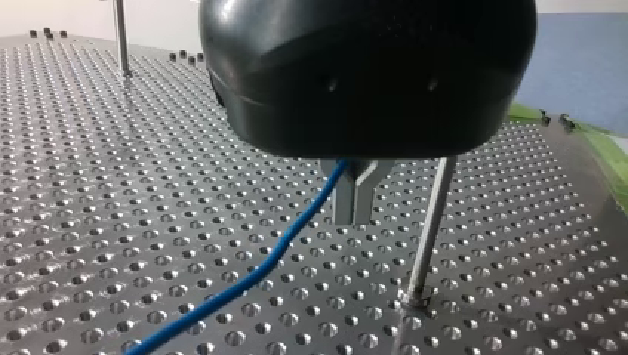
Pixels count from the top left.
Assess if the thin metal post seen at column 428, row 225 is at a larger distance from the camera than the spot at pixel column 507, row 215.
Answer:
nope
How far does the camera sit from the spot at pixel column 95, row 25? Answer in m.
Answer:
Maybe 1.119 m.
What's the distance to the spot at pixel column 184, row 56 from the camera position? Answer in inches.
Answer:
Close to 27.2 in.
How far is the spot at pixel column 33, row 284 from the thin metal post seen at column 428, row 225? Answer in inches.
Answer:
Estimated: 7.9 in.
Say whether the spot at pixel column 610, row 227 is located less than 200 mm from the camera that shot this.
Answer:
nope
